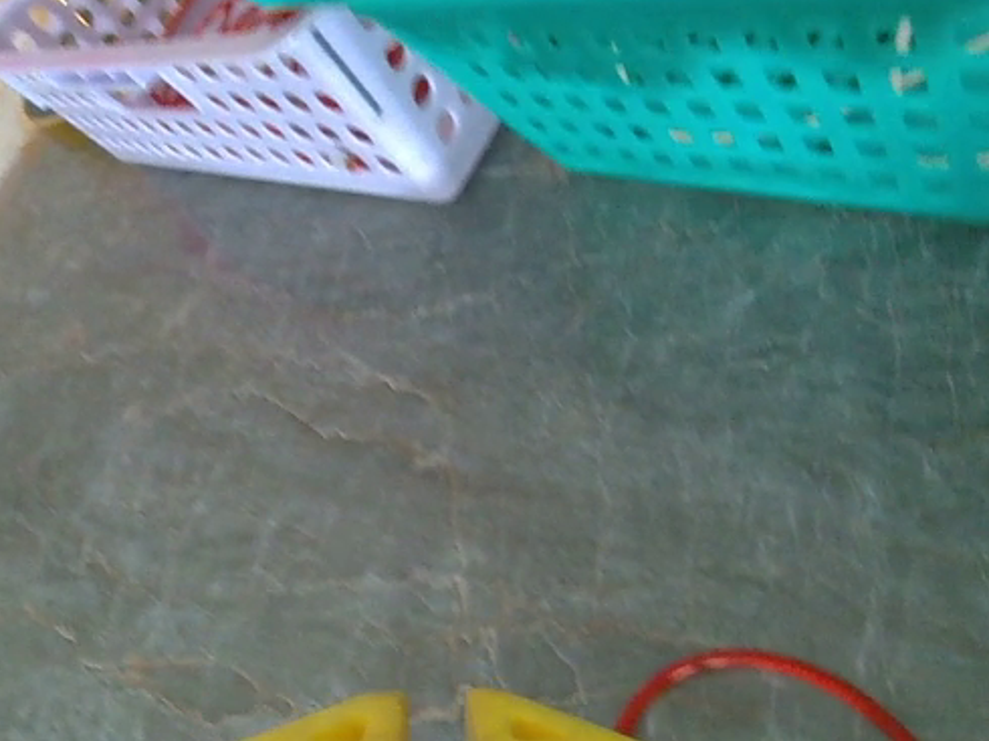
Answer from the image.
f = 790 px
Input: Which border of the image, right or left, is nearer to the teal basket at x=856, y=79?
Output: right
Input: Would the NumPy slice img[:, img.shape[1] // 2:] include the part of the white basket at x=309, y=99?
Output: no
